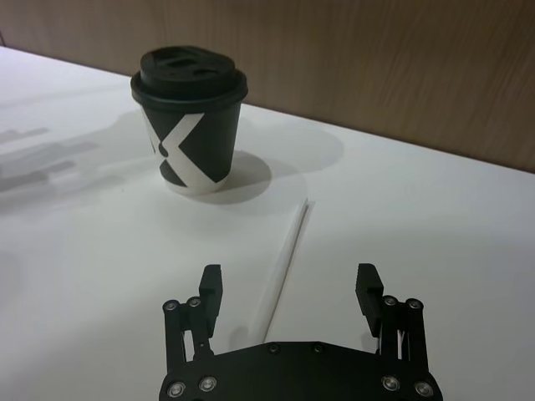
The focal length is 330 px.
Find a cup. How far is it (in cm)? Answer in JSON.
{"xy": [188, 88], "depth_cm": 22.7}
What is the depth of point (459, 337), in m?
0.21
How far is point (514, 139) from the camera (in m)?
0.37
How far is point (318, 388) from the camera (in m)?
0.10
